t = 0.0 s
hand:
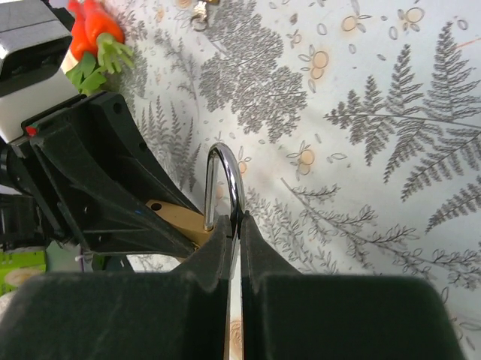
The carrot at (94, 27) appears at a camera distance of 36 cm.
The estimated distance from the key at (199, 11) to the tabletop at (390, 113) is 20 cm.
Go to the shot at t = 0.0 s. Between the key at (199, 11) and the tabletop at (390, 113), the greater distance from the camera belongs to the key.
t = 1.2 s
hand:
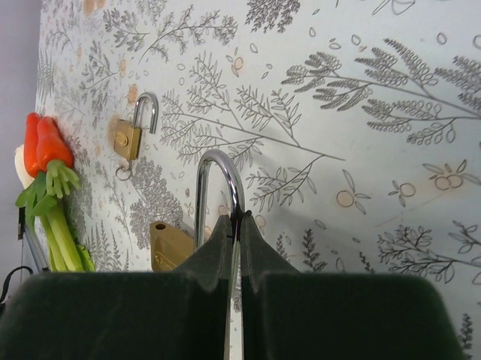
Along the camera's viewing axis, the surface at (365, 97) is 13 cm out.
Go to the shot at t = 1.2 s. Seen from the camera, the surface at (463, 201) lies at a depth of 11 cm.
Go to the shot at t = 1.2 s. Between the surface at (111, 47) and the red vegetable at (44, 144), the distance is 19 cm.
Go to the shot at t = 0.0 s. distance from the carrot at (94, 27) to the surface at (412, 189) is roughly 39 cm
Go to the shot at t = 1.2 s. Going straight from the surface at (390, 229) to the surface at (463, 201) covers 3 cm.
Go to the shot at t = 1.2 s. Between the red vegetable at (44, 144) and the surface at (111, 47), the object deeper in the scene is the red vegetable at (44, 144).
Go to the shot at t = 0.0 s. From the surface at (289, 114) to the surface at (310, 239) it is 8 cm.
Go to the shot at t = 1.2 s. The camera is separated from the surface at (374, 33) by 13 cm.
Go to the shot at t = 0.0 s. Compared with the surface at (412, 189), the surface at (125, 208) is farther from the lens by 4 cm.
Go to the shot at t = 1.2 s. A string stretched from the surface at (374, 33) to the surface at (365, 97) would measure 3 cm.
